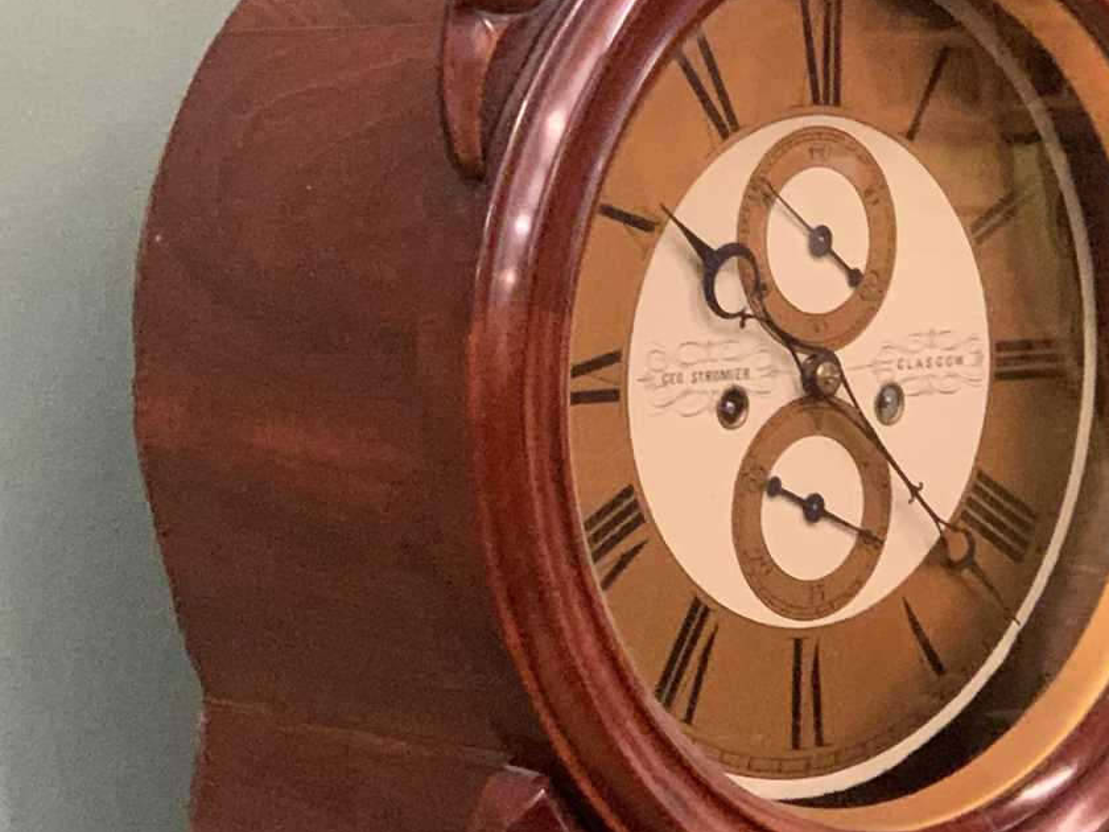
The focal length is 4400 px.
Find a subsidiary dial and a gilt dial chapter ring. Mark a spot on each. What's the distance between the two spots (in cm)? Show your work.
Subsidiary dial: pixel (819, 234), depth ≈ 163.2 cm
Gilt dial chapter ring: pixel (811, 509), depth ≈ 163.6 cm
Offset in the image plane ≈ 10.2 cm
Depth offset = 163.6 − 163.2 = 0.4 cm
Straight-line distance = √(offset in the image plane² + depth offset²) = √(10.2² + 0.4²) = 10.2 cm
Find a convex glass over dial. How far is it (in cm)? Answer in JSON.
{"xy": [860, 369], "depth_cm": 164.8}
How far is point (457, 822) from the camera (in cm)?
152.7
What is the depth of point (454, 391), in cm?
148.4
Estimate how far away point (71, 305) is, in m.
1.713
